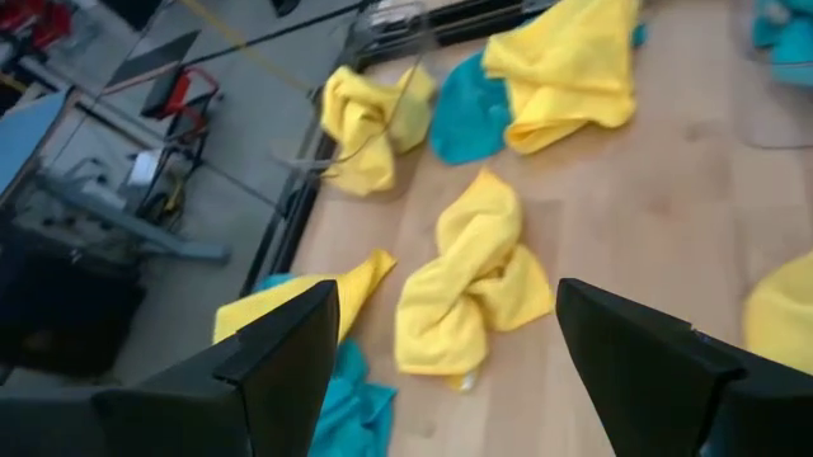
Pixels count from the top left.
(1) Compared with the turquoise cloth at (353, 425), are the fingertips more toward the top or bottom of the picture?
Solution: Top
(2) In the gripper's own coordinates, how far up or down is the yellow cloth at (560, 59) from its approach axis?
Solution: Up: 8.0cm
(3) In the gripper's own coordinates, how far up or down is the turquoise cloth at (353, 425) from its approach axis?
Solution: Down: 23.9cm
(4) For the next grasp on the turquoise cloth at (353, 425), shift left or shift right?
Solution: Left
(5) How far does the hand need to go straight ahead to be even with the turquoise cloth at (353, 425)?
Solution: 19.6cm
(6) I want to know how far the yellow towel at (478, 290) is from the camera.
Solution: 38.1cm
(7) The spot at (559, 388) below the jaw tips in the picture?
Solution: Yes
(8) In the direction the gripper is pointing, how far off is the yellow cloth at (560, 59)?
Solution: 37.2cm
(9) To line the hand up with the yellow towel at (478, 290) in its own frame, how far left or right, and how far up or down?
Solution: Right: 5.2cm, down: 12.4cm
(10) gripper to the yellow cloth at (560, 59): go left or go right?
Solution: Right
